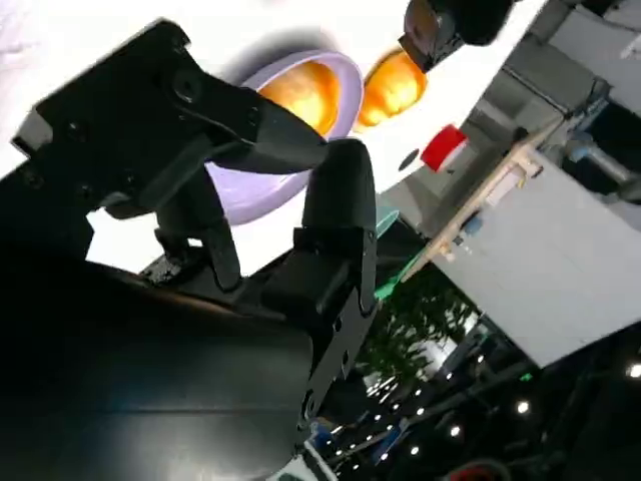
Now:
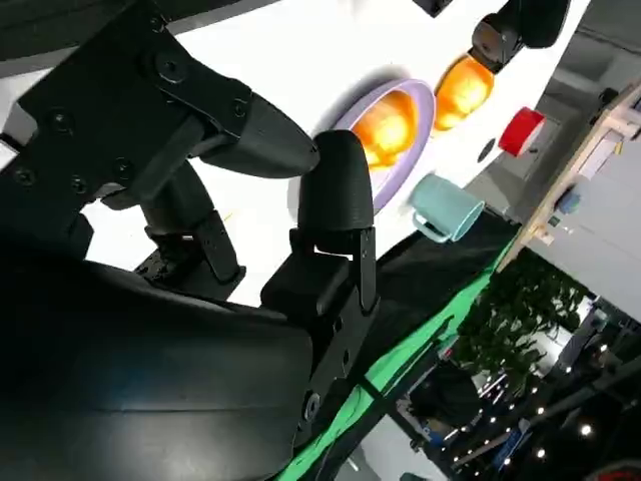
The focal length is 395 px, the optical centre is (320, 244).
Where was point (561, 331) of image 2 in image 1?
[449, 341]
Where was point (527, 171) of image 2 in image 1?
[442, 190]
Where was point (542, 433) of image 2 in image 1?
[418, 432]
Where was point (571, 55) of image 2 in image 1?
[494, 90]
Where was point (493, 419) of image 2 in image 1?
[377, 417]
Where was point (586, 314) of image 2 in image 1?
[471, 327]
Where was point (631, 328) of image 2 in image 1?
[505, 343]
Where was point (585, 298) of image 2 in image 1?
[473, 313]
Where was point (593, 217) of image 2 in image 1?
[491, 242]
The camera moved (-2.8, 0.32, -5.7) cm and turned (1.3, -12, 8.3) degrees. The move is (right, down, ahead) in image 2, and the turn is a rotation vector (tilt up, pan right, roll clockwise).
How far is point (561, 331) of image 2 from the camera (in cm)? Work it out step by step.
Same point in image 1: (449, 341)
Lens distortion: small
Without the rotation = (449, 341) rotated by (-1.3, 12, -8.3) degrees = (565, 333)
Disparity in x = 565 - 561 = 4 px, too small to triangulate
Depth by eye: about 413.6 cm
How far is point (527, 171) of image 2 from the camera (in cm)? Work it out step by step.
Same point in image 1: (442, 190)
Lens distortion: small
Without the rotation = (442, 190) rotated by (-1.3, 12, -8.3) degrees = (530, 170)
Disparity in x = 530 - 527 = 3 px, too small to triangulate
Depth by eye: about 205.1 cm
